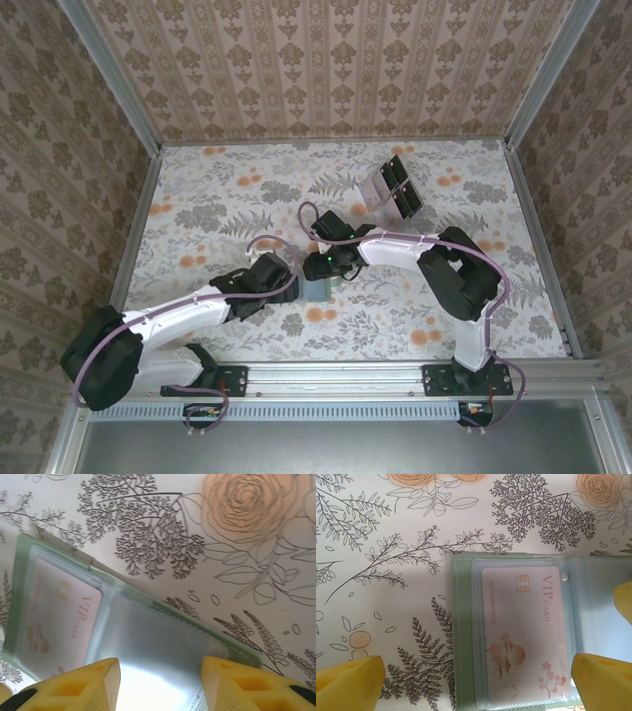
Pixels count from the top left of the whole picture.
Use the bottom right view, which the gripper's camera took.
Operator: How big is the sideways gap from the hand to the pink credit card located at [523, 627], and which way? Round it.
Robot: right: 3 centimeters
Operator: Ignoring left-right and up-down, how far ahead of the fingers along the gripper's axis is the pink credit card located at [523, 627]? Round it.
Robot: 3 centimeters
